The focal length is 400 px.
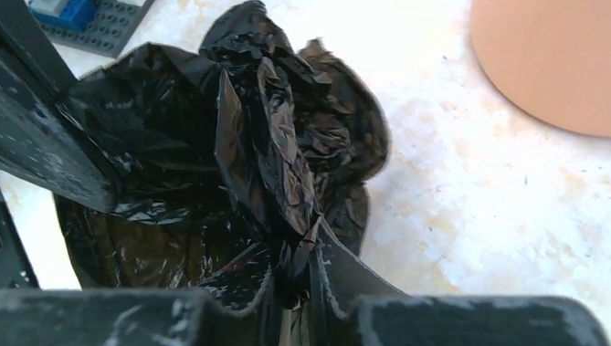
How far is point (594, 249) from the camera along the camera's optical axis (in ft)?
0.914

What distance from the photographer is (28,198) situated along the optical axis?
361 millimetres

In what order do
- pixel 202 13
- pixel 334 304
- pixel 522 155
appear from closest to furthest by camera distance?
1. pixel 334 304
2. pixel 522 155
3. pixel 202 13

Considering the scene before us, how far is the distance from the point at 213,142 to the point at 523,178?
28.6 centimetres

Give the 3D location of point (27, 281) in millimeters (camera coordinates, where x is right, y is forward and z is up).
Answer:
(-231, 330, -90)

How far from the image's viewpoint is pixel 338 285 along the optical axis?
8.0 cm

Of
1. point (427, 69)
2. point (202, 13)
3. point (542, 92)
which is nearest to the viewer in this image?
point (542, 92)

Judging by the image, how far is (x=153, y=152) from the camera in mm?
91

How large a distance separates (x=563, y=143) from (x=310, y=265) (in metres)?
0.301

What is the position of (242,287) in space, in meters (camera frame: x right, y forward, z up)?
(-0.012, 0.079, -0.023)

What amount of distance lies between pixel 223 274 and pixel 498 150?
29.0cm

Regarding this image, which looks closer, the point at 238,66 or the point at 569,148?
the point at 238,66

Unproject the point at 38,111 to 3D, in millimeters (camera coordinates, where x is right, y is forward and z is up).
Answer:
(-54, 79, 12)

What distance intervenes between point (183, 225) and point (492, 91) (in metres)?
0.310

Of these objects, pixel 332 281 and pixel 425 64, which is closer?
pixel 332 281

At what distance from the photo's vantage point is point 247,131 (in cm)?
10.4

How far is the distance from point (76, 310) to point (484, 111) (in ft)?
1.142

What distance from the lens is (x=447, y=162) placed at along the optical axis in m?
0.318

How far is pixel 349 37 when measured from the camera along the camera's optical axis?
1.240 ft

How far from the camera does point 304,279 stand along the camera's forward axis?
10.9cm

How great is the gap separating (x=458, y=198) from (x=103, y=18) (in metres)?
0.401

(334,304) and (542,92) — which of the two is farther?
(542,92)

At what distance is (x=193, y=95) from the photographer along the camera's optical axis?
0.087 meters
